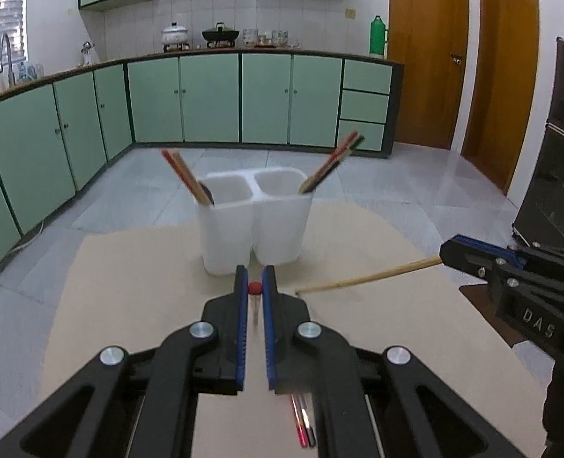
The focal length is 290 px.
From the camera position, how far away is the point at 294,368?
71mm

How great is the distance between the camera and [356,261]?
0.436 m

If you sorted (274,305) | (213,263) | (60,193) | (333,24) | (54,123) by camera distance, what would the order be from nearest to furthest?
1. (274,305)
2. (213,263)
3. (54,123)
4. (60,193)
5. (333,24)

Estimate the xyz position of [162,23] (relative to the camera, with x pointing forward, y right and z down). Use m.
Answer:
(1.986, -1.069, -1.890)

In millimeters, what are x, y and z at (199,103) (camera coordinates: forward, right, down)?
(1972, -616, -946)

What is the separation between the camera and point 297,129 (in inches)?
81.89

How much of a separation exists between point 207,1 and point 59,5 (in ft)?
4.354

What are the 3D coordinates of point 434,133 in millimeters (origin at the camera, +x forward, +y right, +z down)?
(2567, 1595, -944)

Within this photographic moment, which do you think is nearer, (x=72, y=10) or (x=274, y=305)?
(x=274, y=305)

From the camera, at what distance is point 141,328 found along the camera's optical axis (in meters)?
0.307

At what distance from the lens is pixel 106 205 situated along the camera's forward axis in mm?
1422

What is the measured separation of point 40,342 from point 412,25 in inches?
130.37

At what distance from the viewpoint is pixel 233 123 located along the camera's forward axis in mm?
2068

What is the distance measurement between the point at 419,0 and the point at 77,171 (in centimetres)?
311.4

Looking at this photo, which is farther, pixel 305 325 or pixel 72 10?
pixel 72 10

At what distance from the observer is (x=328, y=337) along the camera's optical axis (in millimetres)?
78

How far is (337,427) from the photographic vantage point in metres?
0.048

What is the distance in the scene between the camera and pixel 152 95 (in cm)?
191.8

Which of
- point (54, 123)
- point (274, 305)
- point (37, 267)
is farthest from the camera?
point (54, 123)

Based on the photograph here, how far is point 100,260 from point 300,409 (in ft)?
1.191

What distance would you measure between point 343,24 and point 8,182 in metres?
2.685

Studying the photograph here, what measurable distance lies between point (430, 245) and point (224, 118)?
5.478ft
